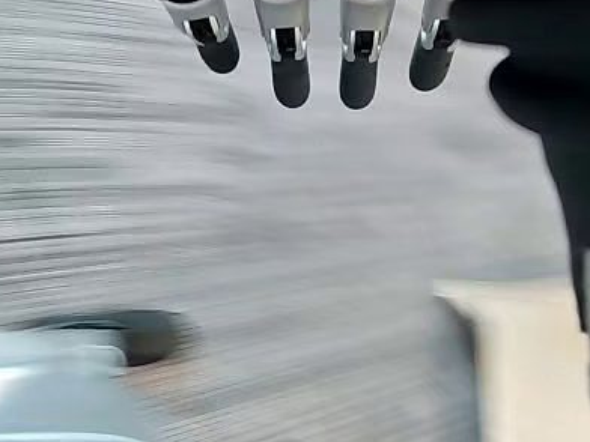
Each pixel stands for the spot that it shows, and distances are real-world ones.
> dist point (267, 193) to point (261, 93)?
Best guess: 126 mm.
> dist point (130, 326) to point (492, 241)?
Best guess: 541 mm.
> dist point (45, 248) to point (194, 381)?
Best guess: 215 mm.
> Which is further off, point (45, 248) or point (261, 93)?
Point (261, 93) is the more distant one.
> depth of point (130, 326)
I'd say 530 mm.
